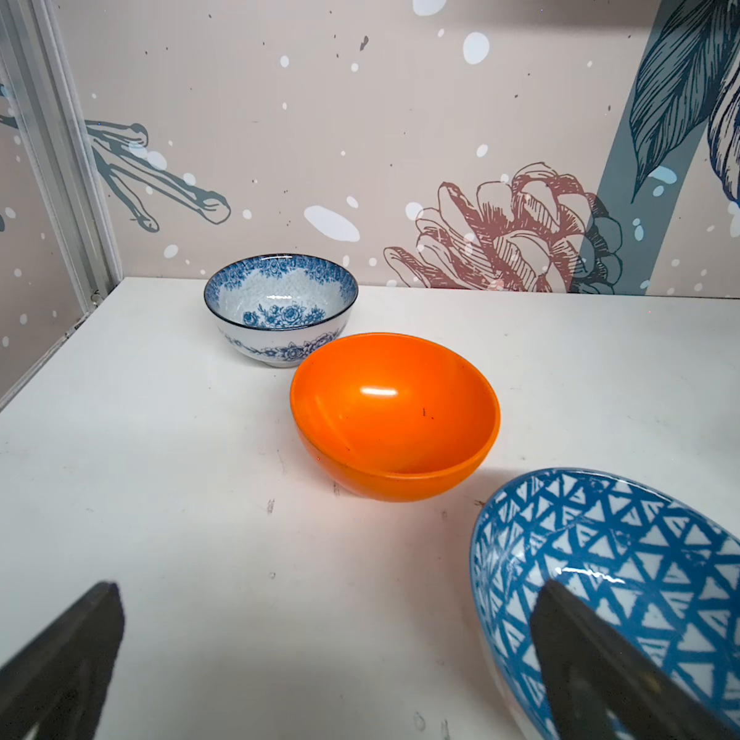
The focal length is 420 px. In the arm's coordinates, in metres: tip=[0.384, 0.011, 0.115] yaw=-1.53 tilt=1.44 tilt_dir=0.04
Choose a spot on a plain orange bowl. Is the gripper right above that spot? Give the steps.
Plain orange bowl: pixel (397, 417)
Spot straight below the gripper: below the picture
Error right in the picture ≈ 0.052 m
Error up in the picture ≈ 0.153 m
Picture right, in the arm's axes = (cos(yaw), sin(yaw)) = (cos(-1.53), sin(-1.53)) = (0.041, -0.999)
Picture up, in the arm's axes = (-sin(yaw), cos(yaw)) = (0.999, 0.041)
Move = error right · picture right + error up · picture up = 0.052 · (0.041, -0.999) + 0.153 · (0.999, 0.041) = (0.155, -0.046) m
Target = tip + move = (0.384, 0.011) + (0.155, -0.046) = (0.539, -0.035) m
Length of the move = √(0.155² + (-0.046)²) = 0.162 m
Lined up (within 0.02 m)? 0.162 ≥ 0.02, so no
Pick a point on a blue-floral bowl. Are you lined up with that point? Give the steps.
Blue-floral bowl: pixel (278, 299)
Spot straight below the gripper: below the picture
Error right in the picture ≈ -0.035 m
Error up in the picture ≈ 0.291 m
Picture right, in the arm's axes = (cos(yaw), sin(yaw)) = (cos(-1.53), sin(-1.53)) = (0.041, -0.999)
Picture up, in the arm's axes = (-sin(yaw), cos(yaw)) = (0.999, 0.041)
Move = error right · picture right + error up · picture up = -0.035 · (0.041, -0.999) + 0.291 · (0.999, 0.041) = (0.289, 0.047) m
Target = tip + move = (0.384, 0.011) + (0.289, 0.047) = (0.673, 0.058) m
Length of the move = √(0.289² + 0.047²) = 0.293 m
Lined up (within 0.02 m)? 0.293 ≥ 0.02, so no
